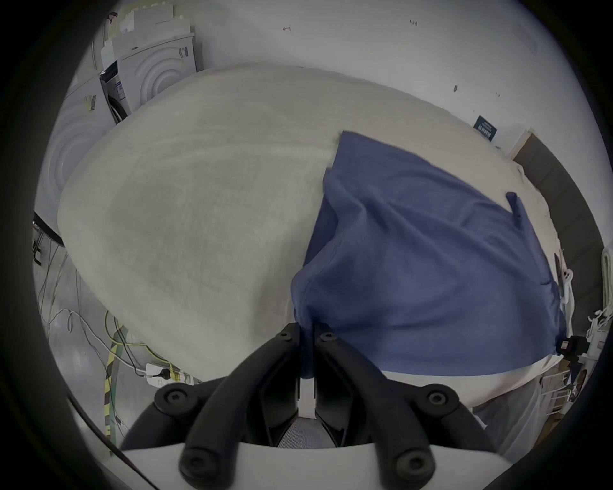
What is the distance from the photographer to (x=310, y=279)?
134 millimetres

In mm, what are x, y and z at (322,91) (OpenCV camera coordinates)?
(40, -408, 363)

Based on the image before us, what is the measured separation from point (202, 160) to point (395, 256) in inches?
10.12

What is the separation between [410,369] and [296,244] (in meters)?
0.153

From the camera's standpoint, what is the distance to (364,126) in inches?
10.76

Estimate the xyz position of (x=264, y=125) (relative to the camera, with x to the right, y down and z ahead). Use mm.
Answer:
(-69, -194, 245)

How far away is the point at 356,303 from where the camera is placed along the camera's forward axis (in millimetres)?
135

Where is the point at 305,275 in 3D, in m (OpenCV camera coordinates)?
(-0.002, 0.022, 0.136)

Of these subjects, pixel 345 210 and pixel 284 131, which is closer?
pixel 345 210

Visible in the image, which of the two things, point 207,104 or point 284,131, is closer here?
point 284,131

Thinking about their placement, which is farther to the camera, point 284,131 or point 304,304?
point 284,131

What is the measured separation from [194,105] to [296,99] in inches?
10.27

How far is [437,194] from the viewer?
0.679ft

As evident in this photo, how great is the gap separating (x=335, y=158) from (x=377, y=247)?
0.417 feet

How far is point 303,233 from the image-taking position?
6.29 inches

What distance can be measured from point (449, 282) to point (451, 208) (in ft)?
0.383

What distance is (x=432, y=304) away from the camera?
0.457 ft

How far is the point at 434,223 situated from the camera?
0.590 ft

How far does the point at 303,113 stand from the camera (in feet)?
0.904

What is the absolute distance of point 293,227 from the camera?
16.2 centimetres

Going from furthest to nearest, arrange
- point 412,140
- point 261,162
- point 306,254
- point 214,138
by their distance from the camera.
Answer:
point 412,140 > point 214,138 > point 261,162 > point 306,254

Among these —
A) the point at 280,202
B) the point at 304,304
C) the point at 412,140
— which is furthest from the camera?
the point at 412,140

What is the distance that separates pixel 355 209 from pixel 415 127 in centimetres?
35.3
